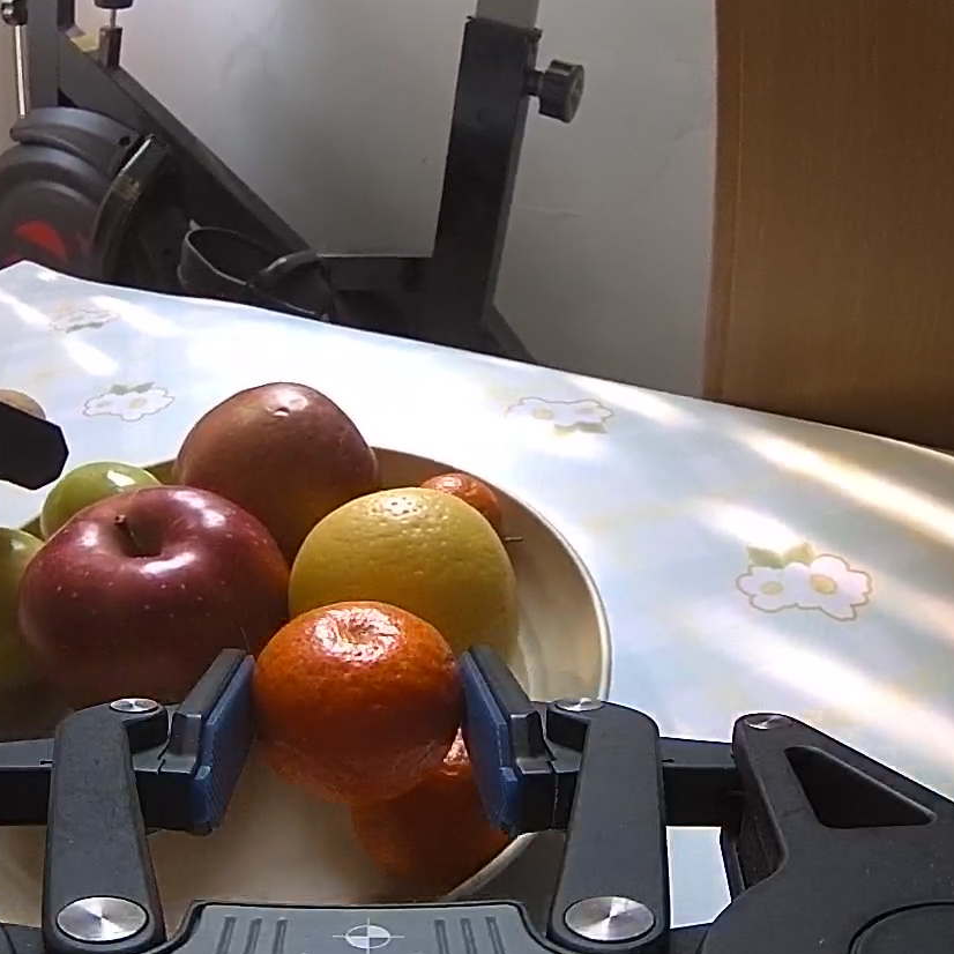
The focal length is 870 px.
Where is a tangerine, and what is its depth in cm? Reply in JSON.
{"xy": [355, 686], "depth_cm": 12.5}
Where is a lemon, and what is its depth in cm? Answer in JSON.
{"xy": [419, 551], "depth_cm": 19.3}
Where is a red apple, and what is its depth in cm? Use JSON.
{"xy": [150, 582], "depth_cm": 19.0}
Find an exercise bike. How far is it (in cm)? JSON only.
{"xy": [105, 191], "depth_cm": 95.2}
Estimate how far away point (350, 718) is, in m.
0.123
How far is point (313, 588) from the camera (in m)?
0.201
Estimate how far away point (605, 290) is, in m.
1.016
